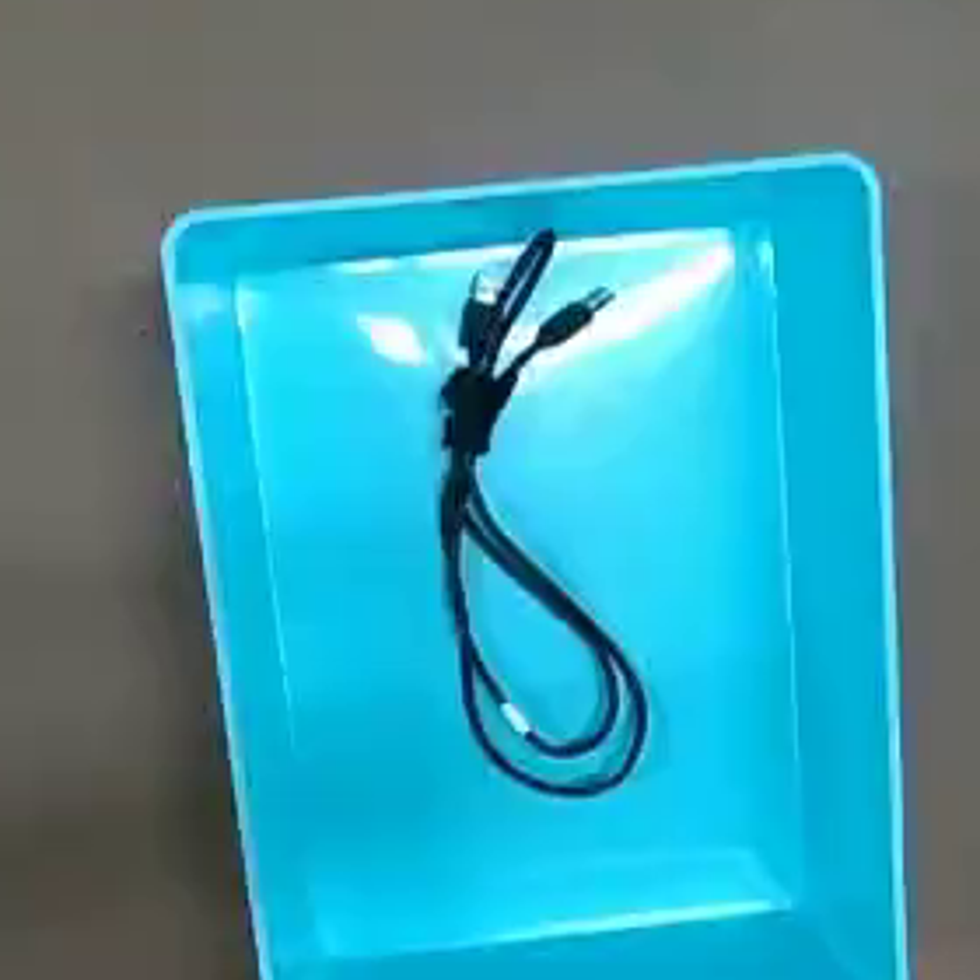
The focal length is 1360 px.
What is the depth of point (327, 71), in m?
0.530
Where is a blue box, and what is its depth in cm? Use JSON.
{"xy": [463, 925], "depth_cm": 59.8}
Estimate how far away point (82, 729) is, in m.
0.572
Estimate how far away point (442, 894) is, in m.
0.596
